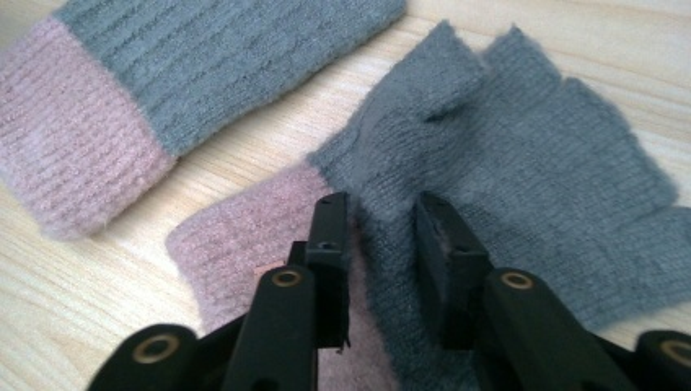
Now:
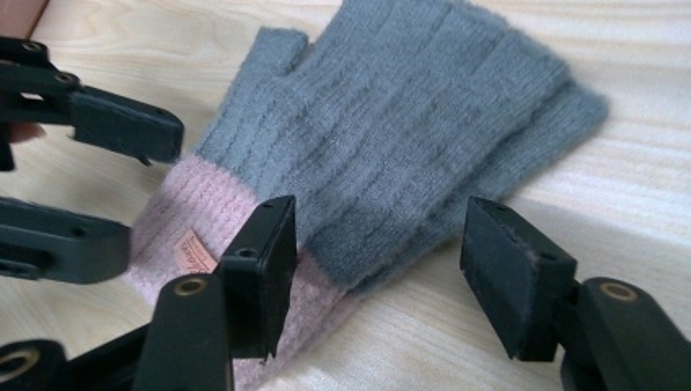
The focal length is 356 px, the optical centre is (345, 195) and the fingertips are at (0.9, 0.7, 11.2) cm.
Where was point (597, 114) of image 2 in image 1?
[395, 4]
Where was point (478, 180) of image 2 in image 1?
[293, 53]
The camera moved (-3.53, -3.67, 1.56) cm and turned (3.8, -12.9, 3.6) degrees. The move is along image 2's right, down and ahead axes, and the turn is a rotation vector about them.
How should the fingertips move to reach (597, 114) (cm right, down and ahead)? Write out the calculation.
Match in image 1: (395, 4)
Lens distortion: small
With the camera's turn undone = (395, 4) rotated by (-3.8, 12.9, -3.6) degrees = (466, 19)
Disparity in x = 466 - 597 = -131 px
Pixels from centre = 466 - 345 = 121 px
Depth = (focal length · move right - pixels from centre · move ahead) / disparity = (356 · (-3.53) - 121 · 1.56) / (-131) = (-1256.68 - 188.76) / (-131) = -1445.44 / (-131) = 11.0 cm
Right of the camera = (x - centre x) · depth / focal length = (597 - 345) · 11.0 / 356 = 7.8 cm
Down from the camera = (y - centre y) · depth / focal length = (114 - 195) · 11.0 / 356 = -2.5 cm
Offset = (right, down, depth) - fingertips = (7.8, -2.5, 11.0) - (0.9, 0.7, 11.2) = (6.9, -3.2, -0.2) cm
Between the fingers? no
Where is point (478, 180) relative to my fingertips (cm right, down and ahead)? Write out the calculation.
Match in image 1: (293, 53)
Lens distortion: small
With the camera's turn undone = (293, 53) rotated by (-3.8, 12.9, -3.6) degrees = (366, 82)
Disparity in x = 366 - 478 = -112 px
Pixels from centre = 366 - 345 = 21 px
Depth = (focal length · move right - pixels from centre · move ahead) / disparity = (356 · (-3.53) - 21 · 1.56) / (-112) = (-1256.68 - 32.76) / (-112) = -1289.44 / (-112) = 11.5 cm
Right of the camera = (x - centre x) · depth / focal length = (478 - 345) · 11.5 / 356 = 4.3 cm
Down from the camera = (y - centre y) · depth / focal length = (180 - 195) · 11.5 / 356 = -0.5 cm
Offset = (right, down, depth) - fingertips = (4.3, -0.5, 11.5) - (0.9, 0.7, 11.2) = (3.4, -1.2, 0.3) cm
Between the fingers? maybe
